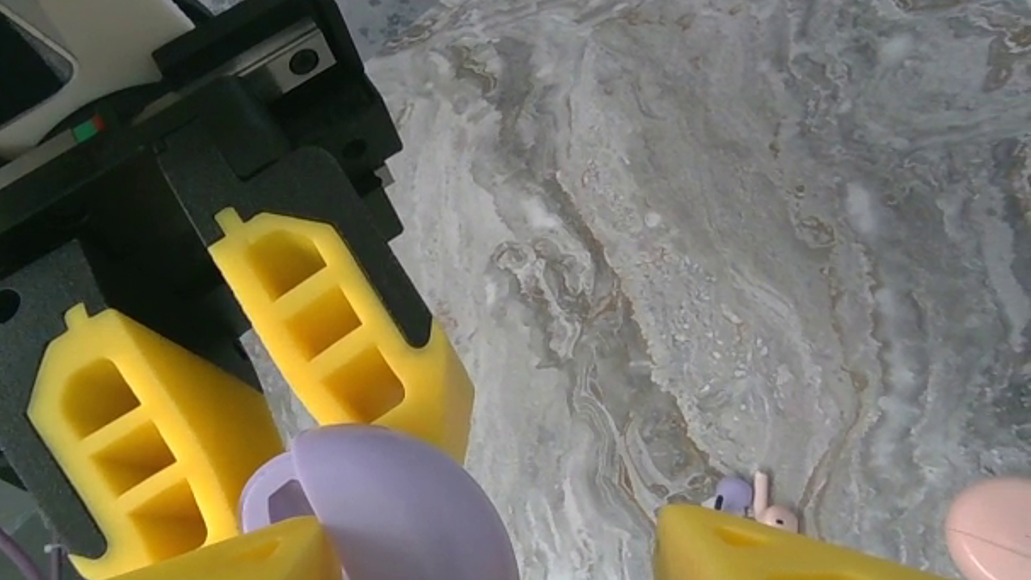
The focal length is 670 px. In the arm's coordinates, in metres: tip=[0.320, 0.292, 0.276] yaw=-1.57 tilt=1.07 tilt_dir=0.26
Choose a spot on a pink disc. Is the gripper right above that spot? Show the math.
Pink disc: at (994, 540)
Going straight down, the gripper lands at: (496, 541)
Offset right in the image ≈ 0.102 m
Offset up in the image ≈ 0.034 m
Image right, in the arm's axes = (cos(yaw), sin(yaw)) = (cos(-1.57), sin(-1.57)) = (0.001, -1.000)
Image up, in the arm's axes = (-sin(yaw), cos(yaw)) = (1.000, 0.001)
Move = offset right × image right + offset up × image up = 0.102 × (0.001, -1.000) + 0.034 × (1.000, 0.001) = (0.034, -0.102) m
Goal = tip + move = (0.320, 0.292) + (0.034, -0.102) = (0.354, 0.190) m
Distance to move = √(0.034² + (-0.102)²) = 0.108 m
Lined up (within 0.02 m)? 0.108 ≥ 0.02, so no
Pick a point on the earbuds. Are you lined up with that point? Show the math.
Earbuds: at (742, 500)
Going straight down, the gripper lands at: (496, 541)
Offset right in the image ≈ 0.012 m
Offset up in the image ≈ 0.064 m
Image right, in the arm's axes = (cos(yaw), sin(yaw)) = (cos(-1.57), sin(-1.57)) = (0.001, -1.000)
Image up, in the arm's axes = (-sin(yaw), cos(yaw)) = (1.000, 0.001)
Move = offset right × image right + offset up × image up = 0.012 × (0.001, -1.000) + 0.064 × (1.000, 0.001) = (0.064, -0.012) m
Goal = tip + move = (0.320, 0.292) + (0.064, -0.012) = (0.384, 0.280) m
Distance to move = √(0.064² + (-0.012)²) = 0.065 m
Lined up (within 0.02 m)? 0.065 ≥ 0.02, so no
